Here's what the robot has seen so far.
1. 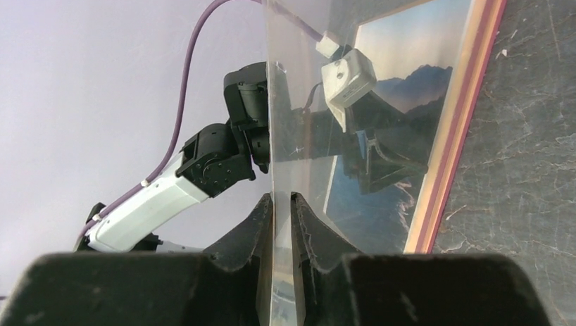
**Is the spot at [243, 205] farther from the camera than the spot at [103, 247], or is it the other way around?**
The spot at [243, 205]

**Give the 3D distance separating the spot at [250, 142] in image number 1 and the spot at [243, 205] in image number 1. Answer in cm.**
53.4cm

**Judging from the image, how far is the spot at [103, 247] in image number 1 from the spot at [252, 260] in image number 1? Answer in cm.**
43.6cm

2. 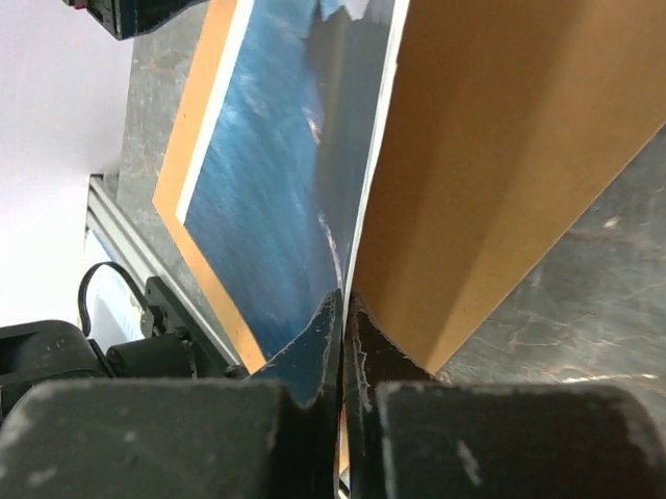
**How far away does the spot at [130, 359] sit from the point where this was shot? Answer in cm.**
35.4cm

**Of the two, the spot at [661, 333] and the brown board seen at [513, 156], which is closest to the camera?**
The spot at [661, 333]

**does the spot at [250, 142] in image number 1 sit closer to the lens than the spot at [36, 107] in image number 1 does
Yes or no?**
Yes

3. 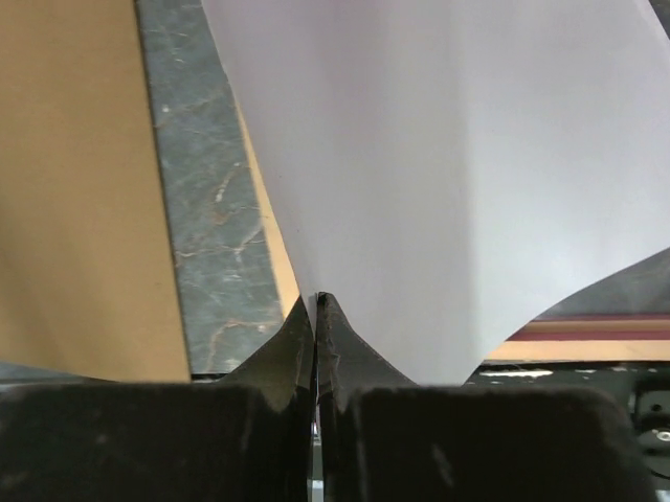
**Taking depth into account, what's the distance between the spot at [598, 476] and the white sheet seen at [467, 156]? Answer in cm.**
24.1cm

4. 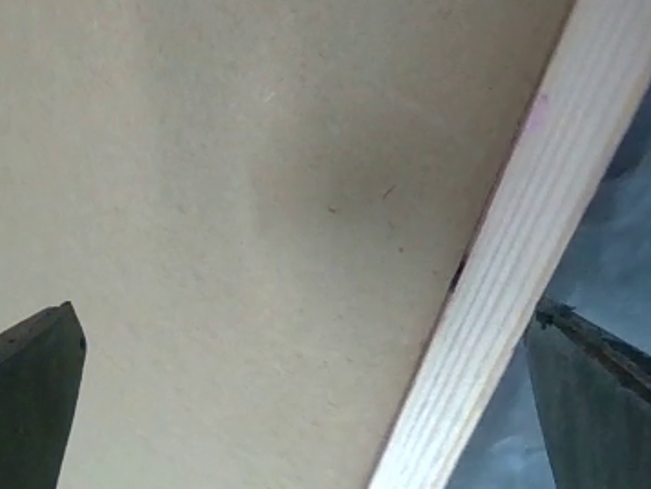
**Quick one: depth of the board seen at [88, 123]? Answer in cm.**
19.8cm

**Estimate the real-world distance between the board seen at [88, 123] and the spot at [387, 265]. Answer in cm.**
8.5cm

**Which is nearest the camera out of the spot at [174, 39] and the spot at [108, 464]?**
The spot at [174, 39]

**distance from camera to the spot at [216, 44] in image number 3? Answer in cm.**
25.6cm

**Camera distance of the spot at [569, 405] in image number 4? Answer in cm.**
12.7cm

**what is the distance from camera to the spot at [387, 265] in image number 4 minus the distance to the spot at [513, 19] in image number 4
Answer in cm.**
3.1cm

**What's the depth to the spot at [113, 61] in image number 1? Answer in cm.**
73.6cm

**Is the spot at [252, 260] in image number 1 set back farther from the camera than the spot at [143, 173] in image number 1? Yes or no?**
No

